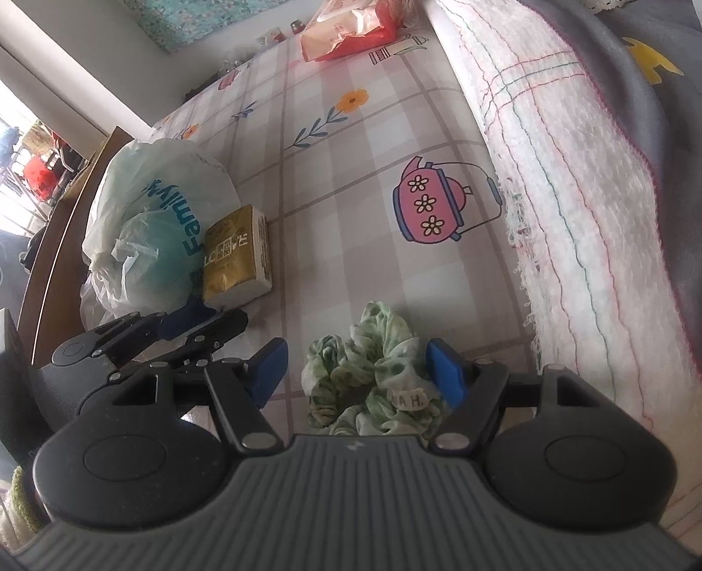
Operator: Please identify which of point (287, 146) and point (469, 262) is nearest the camera. Format: JSON
Robot: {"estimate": "point (469, 262)"}
Operator: Are the camera and point (141, 89) separated by more than 80 centimeters? Format: JSON
Robot: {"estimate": true}
Operator: I need to know: is point (217, 379) nearer the camera than point (490, 253) is? Format: JSON
Robot: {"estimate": true}
Operator: Please estimate how far point (217, 379) lies from point (448, 281). (Unit: cm) Format: JSON
Robot: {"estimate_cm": 13.8}
Operator: Does the camera see point (448, 281) at a greater distance than point (596, 161)? Format: JSON
Robot: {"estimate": true}
Operator: Let me check the distance from point (469, 262) to point (141, 89). (Unit: cm) Format: JSON
Robot: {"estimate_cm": 188.7}
Operator: Taking depth into account, what's the distance between point (490, 253) and point (596, 161) in cm? Format: JSON
Robot: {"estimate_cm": 8.1}
